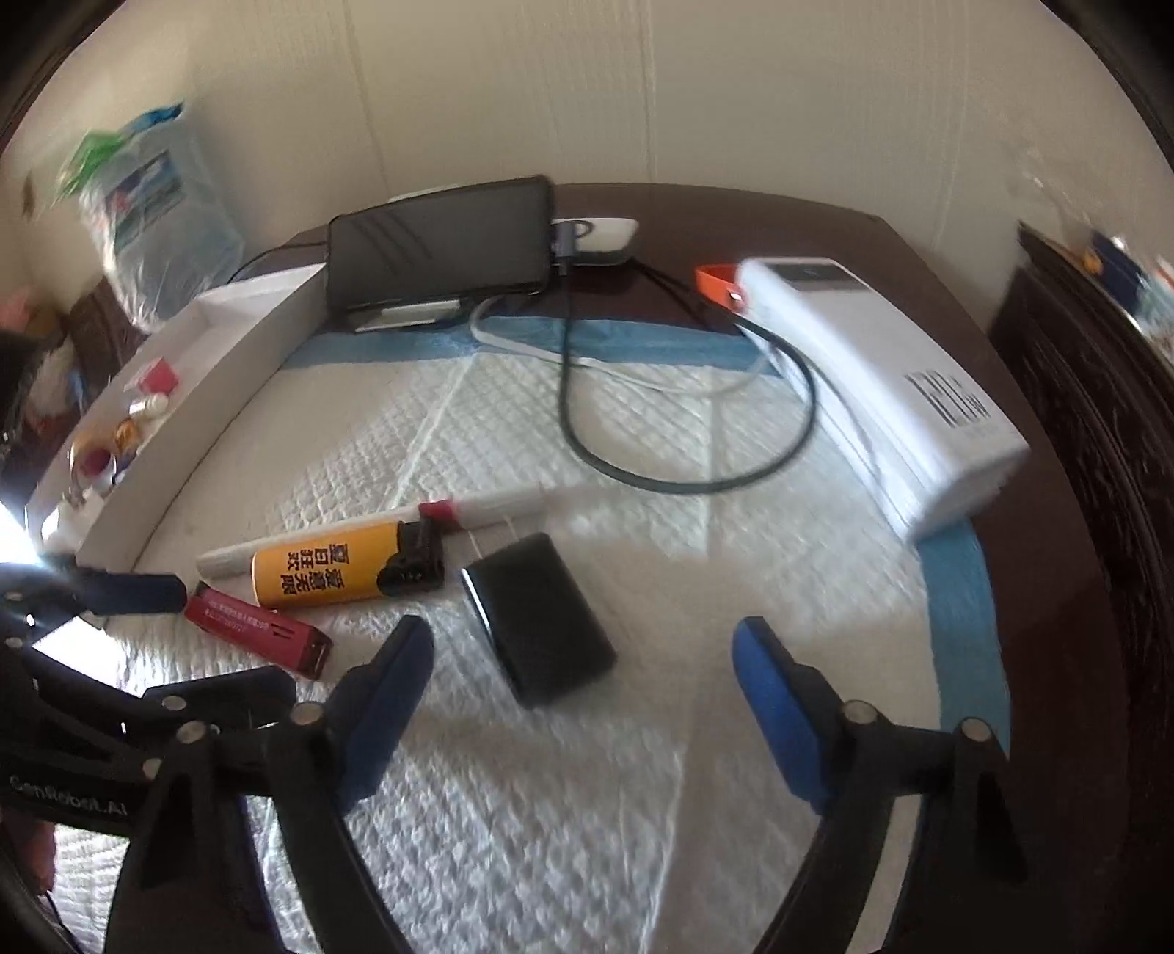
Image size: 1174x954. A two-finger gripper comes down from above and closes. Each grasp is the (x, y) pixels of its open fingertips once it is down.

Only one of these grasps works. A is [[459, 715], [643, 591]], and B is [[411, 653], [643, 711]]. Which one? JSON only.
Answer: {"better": "A", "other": "slips"}

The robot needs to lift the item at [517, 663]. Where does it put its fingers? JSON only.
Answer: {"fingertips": [[462, 666], [619, 590]]}

